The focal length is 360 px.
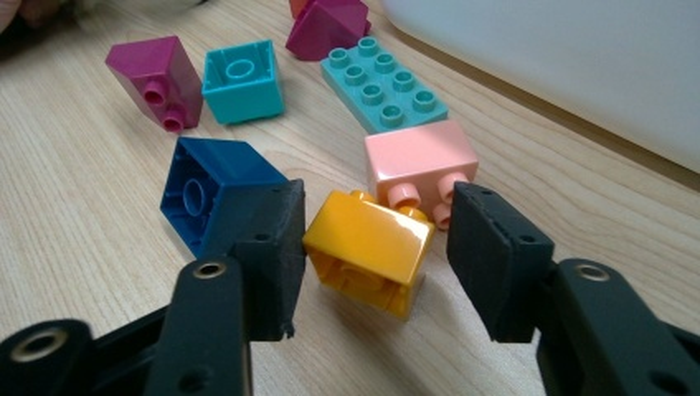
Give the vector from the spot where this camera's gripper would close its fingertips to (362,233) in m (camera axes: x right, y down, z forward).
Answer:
(-0.006, 0.001, -0.032)

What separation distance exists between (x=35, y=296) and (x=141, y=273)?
0.04 m

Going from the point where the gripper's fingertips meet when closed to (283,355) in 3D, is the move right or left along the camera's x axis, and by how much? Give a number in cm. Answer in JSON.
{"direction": "left", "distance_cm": 2.9}

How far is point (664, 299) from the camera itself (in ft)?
0.35

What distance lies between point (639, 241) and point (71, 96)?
10.89 inches

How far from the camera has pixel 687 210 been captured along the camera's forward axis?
0.12 meters

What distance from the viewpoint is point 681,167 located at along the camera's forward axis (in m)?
0.13

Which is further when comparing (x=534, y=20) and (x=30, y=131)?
(x=30, y=131)

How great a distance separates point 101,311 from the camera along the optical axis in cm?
12.5

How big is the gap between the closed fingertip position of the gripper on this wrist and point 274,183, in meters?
0.04

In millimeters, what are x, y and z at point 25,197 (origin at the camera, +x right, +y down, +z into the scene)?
(-146, 0, 161)

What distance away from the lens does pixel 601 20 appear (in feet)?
0.37

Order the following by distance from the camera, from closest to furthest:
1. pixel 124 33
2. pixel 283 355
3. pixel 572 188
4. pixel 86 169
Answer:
pixel 283 355 < pixel 572 188 < pixel 86 169 < pixel 124 33

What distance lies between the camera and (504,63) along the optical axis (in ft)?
0.49

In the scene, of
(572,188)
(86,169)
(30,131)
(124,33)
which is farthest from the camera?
(124,33)

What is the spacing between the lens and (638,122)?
0.12 meters

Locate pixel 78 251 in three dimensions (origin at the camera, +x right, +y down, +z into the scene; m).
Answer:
(-0.107, 0.021, 0.141)

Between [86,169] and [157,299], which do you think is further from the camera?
[86,169]

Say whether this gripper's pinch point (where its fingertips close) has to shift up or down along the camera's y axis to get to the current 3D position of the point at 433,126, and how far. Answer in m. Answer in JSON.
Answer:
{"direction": "up", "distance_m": 0.030}

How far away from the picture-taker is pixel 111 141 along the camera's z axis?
176 millimetres

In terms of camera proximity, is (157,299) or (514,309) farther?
(157,299)

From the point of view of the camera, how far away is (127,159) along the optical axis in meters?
0.17

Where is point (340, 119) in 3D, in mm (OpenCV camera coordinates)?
(-4, -36, 167)

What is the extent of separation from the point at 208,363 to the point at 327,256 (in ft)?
0.13

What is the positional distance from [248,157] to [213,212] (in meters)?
0.03

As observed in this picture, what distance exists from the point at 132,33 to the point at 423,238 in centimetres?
25.1

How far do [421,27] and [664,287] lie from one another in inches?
5.55
